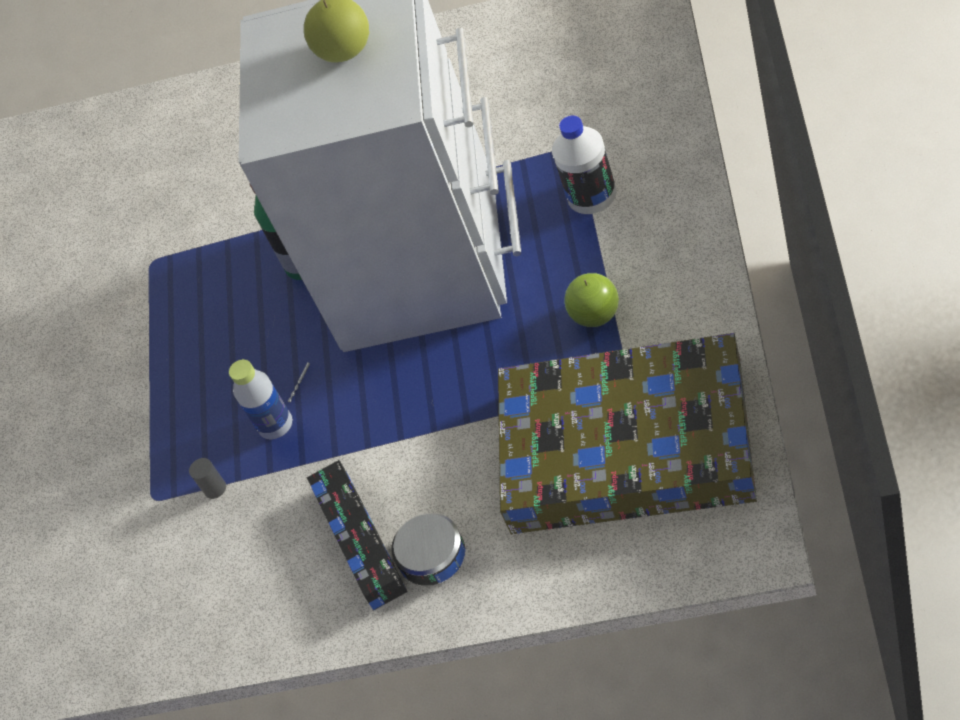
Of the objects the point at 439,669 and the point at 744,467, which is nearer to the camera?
the point at 744,467

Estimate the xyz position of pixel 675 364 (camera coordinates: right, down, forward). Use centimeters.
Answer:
(23.7, 0.5, 205.5)

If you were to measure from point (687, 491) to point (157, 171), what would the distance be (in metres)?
1.040

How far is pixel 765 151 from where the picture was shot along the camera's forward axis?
334.7 centimetres

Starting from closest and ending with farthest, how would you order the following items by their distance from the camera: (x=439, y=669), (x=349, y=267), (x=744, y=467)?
1. (x=744, y=467)
2. (x=349, y=267)
3. (x=439, y=669)

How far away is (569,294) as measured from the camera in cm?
215.8

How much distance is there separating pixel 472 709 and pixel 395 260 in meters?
0.987

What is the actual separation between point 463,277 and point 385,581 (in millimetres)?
410

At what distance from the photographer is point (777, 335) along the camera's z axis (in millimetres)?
3089

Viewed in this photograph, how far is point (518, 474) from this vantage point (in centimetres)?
202.0

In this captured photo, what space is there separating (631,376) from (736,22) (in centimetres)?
171.3

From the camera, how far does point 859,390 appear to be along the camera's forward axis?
1.824m

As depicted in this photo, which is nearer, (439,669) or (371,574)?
(371,574)

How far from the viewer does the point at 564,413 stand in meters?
2.054

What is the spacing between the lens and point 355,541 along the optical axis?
6.718 ft

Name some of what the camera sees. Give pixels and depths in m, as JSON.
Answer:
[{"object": "box", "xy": [624, 435], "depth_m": 2.015}]

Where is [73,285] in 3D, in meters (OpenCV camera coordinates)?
(-0.592, -0.108, 2.470)

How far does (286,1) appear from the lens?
3.976 m
